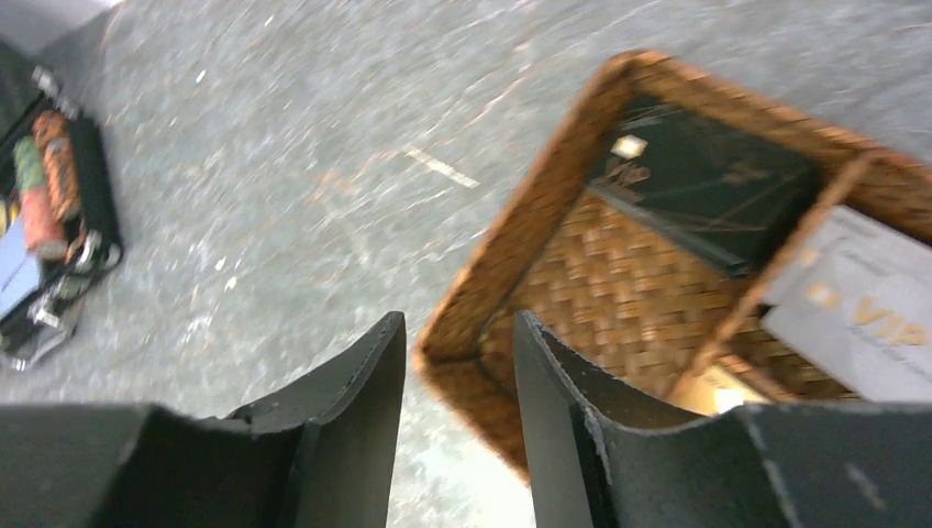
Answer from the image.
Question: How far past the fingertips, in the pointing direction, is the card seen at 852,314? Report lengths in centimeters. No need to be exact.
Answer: Approximately 4 cm

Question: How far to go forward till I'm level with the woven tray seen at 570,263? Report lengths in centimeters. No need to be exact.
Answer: Approximately 10 cm

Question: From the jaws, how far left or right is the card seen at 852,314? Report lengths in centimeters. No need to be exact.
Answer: Right by 18 cm

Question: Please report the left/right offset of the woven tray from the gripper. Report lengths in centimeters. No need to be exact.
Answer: Right by 7 cm

